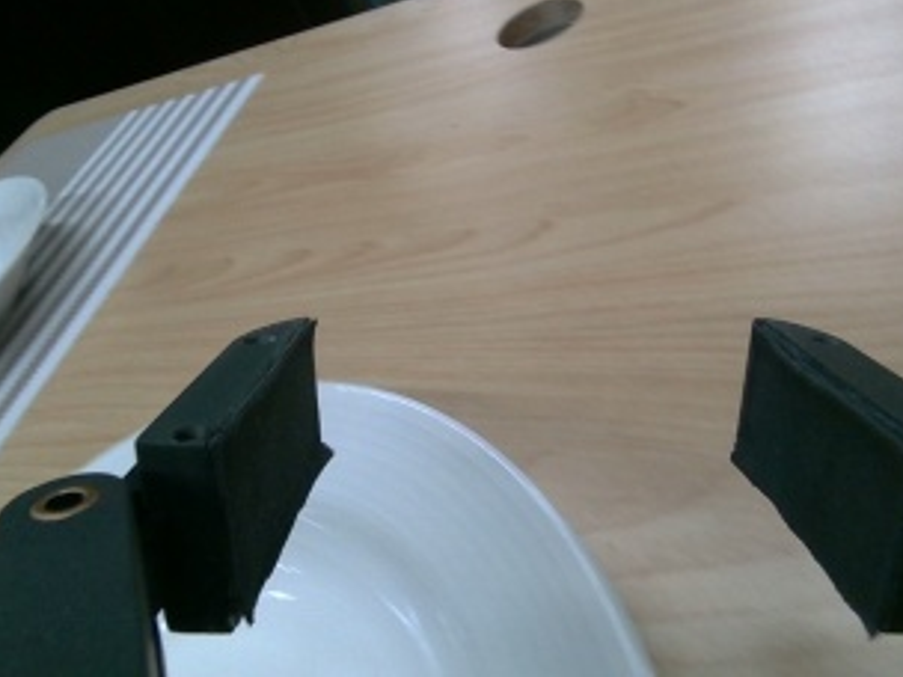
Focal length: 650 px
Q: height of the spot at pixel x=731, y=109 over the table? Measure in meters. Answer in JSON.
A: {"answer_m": 0.000}
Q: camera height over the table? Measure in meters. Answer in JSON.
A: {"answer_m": 0.163}
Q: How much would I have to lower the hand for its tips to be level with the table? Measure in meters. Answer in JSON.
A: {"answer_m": 0.076}
